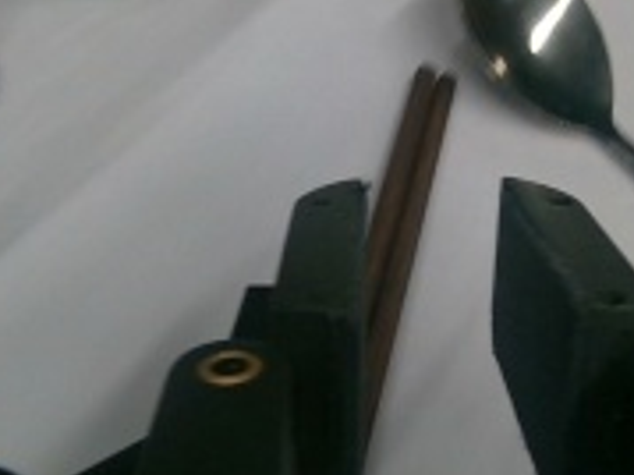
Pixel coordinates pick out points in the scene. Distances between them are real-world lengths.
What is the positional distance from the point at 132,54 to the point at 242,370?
0.394 ft

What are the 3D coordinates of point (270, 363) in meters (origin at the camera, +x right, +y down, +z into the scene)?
(-0.004, 0.011, 0.072)

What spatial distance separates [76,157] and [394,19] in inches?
3.13

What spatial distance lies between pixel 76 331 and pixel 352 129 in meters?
0.07

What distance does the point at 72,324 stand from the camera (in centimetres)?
14.3

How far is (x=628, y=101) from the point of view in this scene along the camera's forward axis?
17.1 cm

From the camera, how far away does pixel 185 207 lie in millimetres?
155

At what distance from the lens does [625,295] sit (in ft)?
0.24

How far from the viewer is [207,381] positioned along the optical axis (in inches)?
2.74

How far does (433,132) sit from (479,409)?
59 millimetres

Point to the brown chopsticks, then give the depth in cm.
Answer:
(402,196), 15.6 cm

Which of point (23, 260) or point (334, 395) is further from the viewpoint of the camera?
point (23, 260)

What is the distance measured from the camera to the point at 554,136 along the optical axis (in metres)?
0.17

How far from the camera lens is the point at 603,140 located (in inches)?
6.47

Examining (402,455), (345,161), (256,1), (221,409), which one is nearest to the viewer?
(221,409)

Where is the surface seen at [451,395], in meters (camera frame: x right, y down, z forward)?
(0.024, 0.028, 0.138)

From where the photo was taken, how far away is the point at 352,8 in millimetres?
182

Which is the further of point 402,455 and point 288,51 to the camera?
point 288,51
